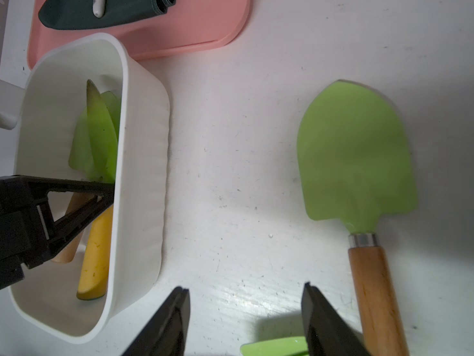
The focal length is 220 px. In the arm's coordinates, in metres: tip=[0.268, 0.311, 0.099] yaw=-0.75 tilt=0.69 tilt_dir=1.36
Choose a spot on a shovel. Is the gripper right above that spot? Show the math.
Shovel: pixel (357, 178)
Spot straight below the gripper: (286, 253)
Offset right in the image ≈ 0.054 m
Offset up in the image ≈ 0.055 m
Image right, in the arm's axes = (cos(yaw), sin(yaw)) = (cos(-0.75), sin(-0.75)) = (0.732, -0.682)
Image up, in the arm's axes = (-sin(yaw), cos(yaw)) = (0.682, 0.732)
Move = offset right × image right + offset up × image up = 0.054 × (0.732, -0.682) + 0.055 × (0.682, 0.732) = (0.077, 0.003) m
New position = tip + move = (0.268, 0.311) + (0.077, 0.003) = (0.345, 0.314) m
Distance to move = √(0.077² + 0.003²) = 0.077 m
Lined up (within 0.02 m)? 0.077 ≥ 0.02, so no
